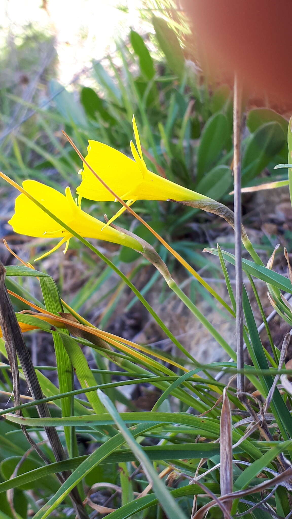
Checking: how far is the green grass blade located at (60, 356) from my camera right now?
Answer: That's 10.9 cm.
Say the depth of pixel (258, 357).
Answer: Roughly 10.6 cm from the viewpoint.
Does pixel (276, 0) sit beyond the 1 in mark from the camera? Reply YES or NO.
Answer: YES
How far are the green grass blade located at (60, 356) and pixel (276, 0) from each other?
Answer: 9.2 cm or so.
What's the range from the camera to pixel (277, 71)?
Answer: Looks like 5.6 cm.
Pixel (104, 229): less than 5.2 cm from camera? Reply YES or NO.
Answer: NO
